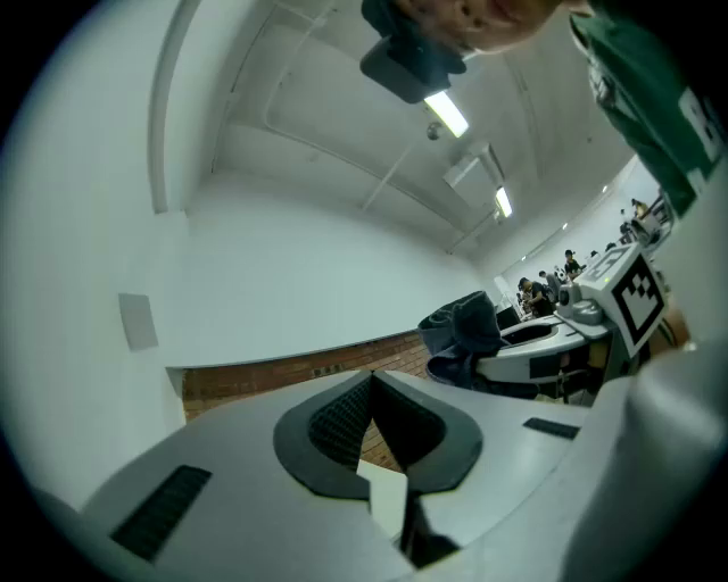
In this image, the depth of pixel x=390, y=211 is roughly 2.43 m.
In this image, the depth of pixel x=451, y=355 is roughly 0.18 m.
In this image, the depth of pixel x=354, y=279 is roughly 1.37 m.
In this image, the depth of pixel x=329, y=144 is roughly 1.43 m.
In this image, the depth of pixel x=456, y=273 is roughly 2.88 m.
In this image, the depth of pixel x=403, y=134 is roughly 1.50 m.
